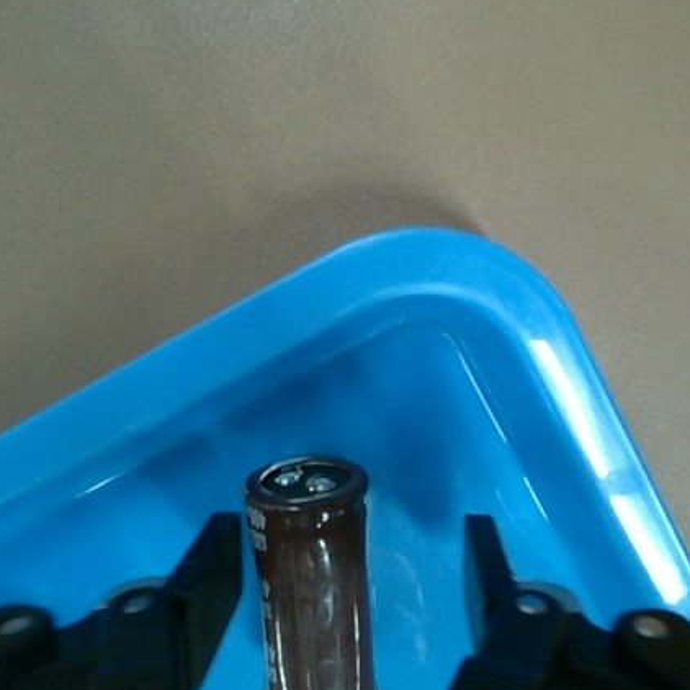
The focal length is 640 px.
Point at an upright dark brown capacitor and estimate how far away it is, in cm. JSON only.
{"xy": [311, 582], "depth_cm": 13.6}
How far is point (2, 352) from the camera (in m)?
0.159
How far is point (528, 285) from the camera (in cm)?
12.7
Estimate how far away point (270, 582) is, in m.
0.137
